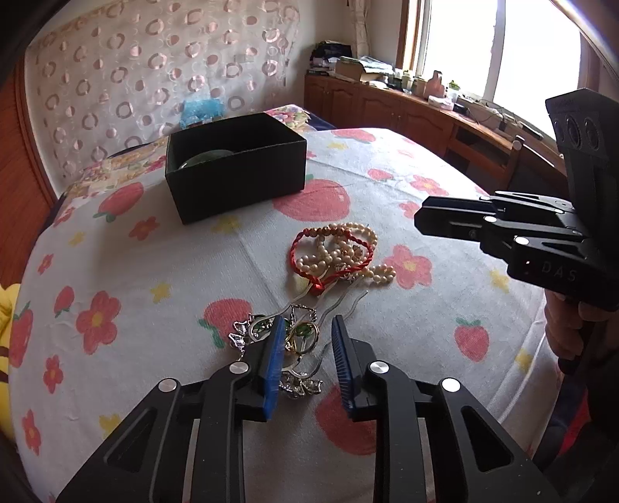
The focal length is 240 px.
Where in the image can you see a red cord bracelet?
(329, 267)

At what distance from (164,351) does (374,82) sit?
1873 millimetres

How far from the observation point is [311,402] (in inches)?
4.54

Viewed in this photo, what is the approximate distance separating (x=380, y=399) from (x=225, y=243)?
165 mm

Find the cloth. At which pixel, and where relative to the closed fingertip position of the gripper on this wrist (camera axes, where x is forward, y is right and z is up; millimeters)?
[155,252], offset (47, -135, 45)

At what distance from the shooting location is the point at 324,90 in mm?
1648

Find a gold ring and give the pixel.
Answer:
[302, 335]

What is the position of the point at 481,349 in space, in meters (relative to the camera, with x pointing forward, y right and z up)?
(0.135, 0.129, -0.065)

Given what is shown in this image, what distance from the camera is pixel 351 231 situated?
0.665 ft

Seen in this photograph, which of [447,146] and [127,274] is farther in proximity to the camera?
[447,146]

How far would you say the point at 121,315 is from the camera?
0.136 metres

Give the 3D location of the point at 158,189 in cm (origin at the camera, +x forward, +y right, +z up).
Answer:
(24.1, -18.7, 9.1)

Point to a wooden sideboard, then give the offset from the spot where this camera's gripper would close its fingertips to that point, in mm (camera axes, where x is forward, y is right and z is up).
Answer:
[406, 108], offset (1003, 592, 970)

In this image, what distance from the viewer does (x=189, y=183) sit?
0.172 meters

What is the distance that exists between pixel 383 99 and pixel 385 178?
142.0cm

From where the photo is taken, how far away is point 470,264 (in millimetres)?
189

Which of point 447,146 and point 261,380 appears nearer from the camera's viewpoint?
point 261,380

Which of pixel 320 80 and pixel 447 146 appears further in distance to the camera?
pixel 320 80

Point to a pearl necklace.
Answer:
(348, 252)

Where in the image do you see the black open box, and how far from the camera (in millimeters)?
[236, 166], 183 millimeters

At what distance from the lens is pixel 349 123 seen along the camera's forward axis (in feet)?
5.275

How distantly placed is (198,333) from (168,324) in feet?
0.082

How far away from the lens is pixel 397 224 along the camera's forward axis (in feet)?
0.709
